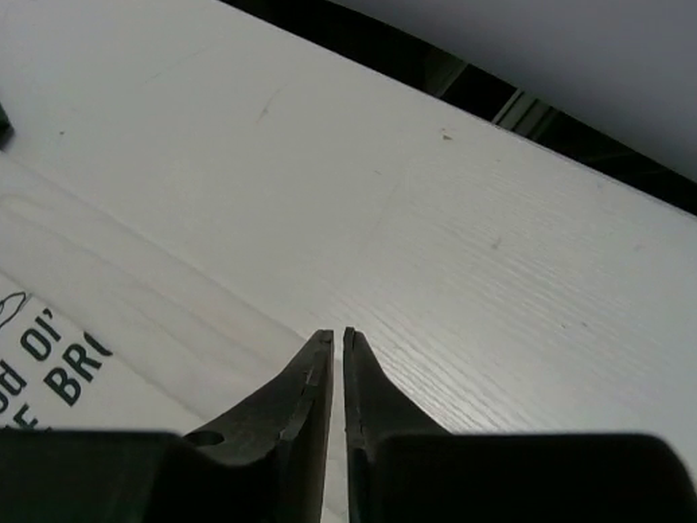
As seen in the photo, which lies farther from the camera: the point at column 368, row 199 or the point at column 642, row 206?
Answer:
point at column 368, row 199
Report the depth value at the point at column 674, row 273. Use millimetres. Number only.
Answer:
265
Can you tell me which is farther away, the point at column 417, row 371 or the point at column 51, row 187?
Answer:
point at column 51, row 187
The point at column 502, row 334 — depth? Use millimetres. Number only.
Answer:
273
The point at column 252, row 327 — depth? Use millimetres. Number only.
Answer:
304
